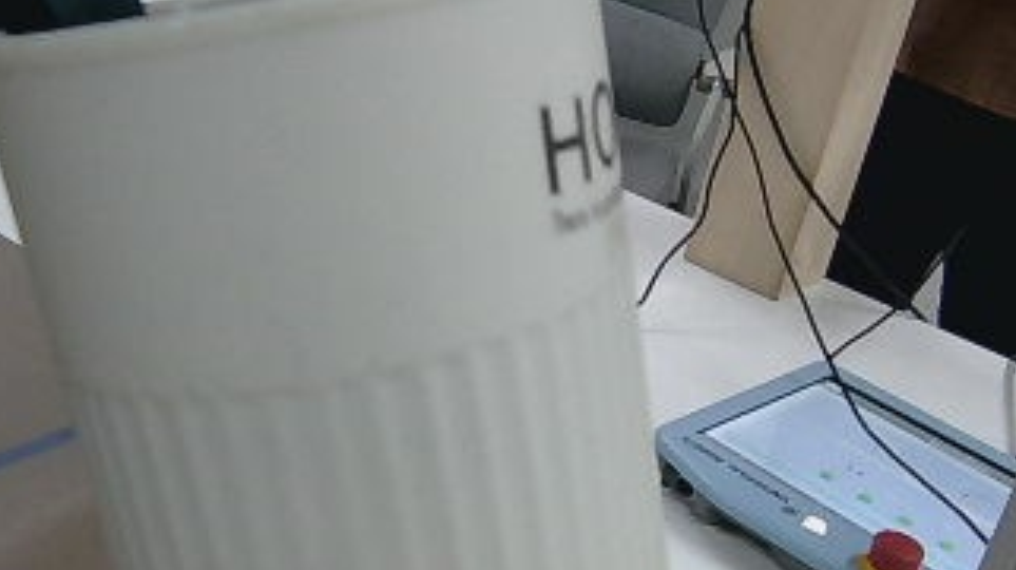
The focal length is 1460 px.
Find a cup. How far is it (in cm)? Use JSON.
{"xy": [314, 201], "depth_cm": 20.3}
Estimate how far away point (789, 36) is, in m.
1.152
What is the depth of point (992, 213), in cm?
148.0
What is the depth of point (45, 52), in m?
0.203
